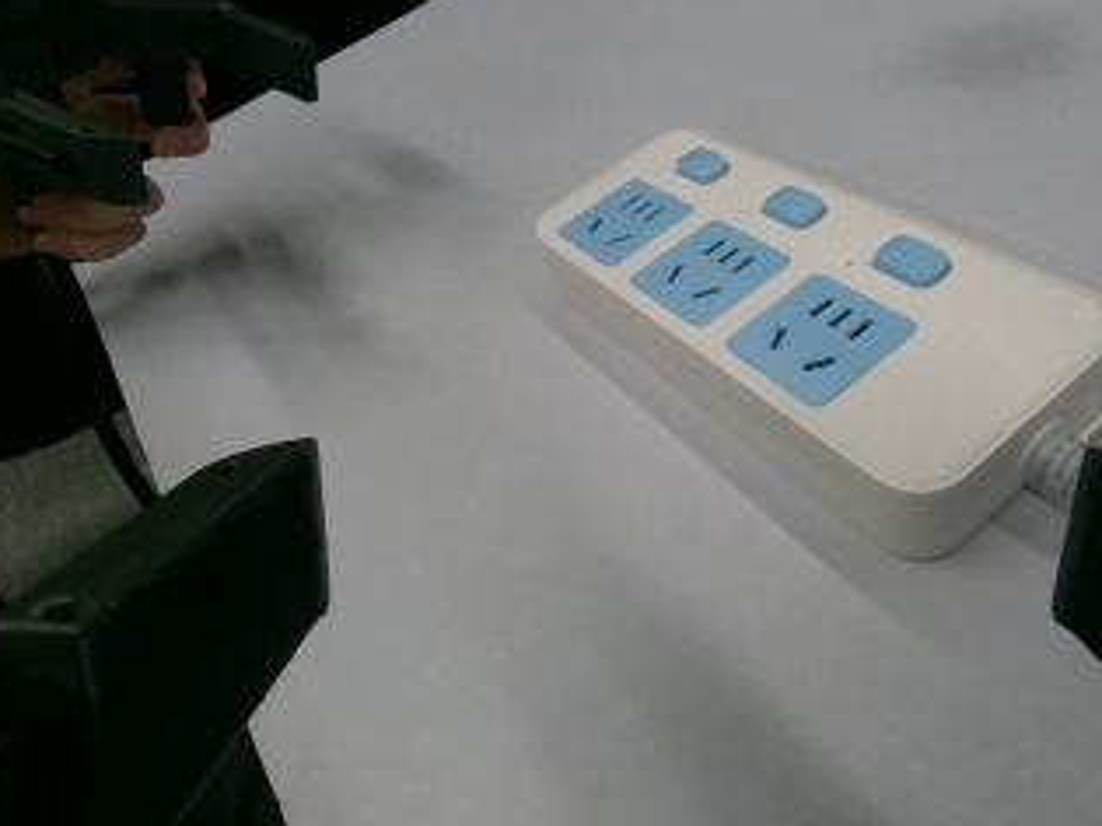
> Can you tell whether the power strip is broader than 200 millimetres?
no
